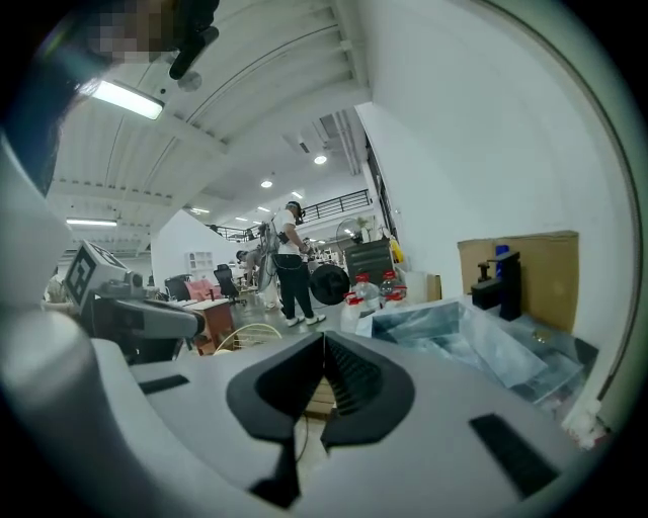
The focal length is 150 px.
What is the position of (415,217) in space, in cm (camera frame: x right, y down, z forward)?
(88.5, -38.1, 131.0)

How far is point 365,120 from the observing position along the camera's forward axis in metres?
2.132

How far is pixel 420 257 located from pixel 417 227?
1.024ft

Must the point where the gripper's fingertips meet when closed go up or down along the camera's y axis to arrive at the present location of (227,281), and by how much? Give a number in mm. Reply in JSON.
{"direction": "down", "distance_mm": 597}

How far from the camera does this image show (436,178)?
28.18 inches

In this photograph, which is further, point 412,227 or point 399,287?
point 412,227

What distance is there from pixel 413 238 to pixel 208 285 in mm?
4363

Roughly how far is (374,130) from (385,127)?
68.1 cm

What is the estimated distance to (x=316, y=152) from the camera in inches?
223.76

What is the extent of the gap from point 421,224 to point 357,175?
6.714m

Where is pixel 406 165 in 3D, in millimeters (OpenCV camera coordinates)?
(739, -811, 1140)

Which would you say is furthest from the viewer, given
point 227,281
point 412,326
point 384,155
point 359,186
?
point 359,186

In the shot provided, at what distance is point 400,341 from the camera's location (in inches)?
19.99

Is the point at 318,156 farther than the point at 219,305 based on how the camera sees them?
Yes

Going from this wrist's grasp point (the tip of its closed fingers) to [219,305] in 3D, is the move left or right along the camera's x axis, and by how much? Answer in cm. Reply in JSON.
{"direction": "left", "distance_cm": 135.6}

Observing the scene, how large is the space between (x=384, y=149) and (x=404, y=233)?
116.0 cm

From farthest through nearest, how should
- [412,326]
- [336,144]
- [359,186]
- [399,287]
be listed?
[359,186] > [336,144] > [399,287] > [412,326]

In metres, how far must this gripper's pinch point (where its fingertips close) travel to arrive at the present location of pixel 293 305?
1.936

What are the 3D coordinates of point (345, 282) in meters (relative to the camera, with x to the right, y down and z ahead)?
(0.256, 0.297, 1.707)

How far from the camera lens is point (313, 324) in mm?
1875

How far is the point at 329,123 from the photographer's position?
427.1cm

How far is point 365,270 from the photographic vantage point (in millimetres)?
1588

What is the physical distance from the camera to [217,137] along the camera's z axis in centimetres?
145.6

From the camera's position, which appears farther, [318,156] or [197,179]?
[318,156]

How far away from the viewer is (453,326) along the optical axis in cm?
45.1

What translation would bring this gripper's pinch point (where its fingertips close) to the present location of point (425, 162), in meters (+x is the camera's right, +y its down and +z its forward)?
(0.664, -0.659, 0.673)

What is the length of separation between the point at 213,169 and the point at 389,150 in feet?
7.964
